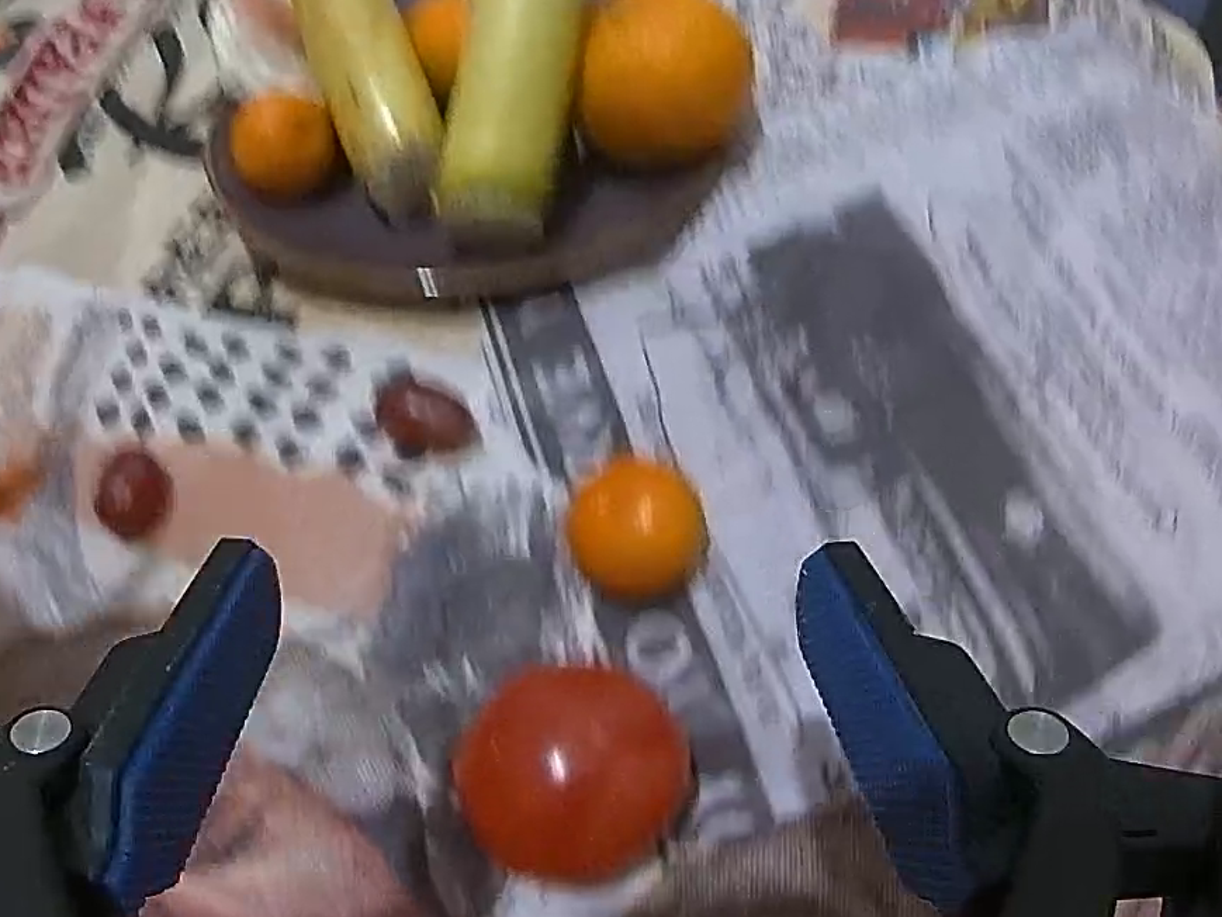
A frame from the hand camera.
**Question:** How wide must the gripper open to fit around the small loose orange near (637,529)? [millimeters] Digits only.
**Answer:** 33

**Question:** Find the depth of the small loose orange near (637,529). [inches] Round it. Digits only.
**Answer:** 8

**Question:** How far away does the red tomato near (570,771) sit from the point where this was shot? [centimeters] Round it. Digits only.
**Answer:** 15

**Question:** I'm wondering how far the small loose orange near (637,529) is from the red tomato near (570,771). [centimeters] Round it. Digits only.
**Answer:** 6

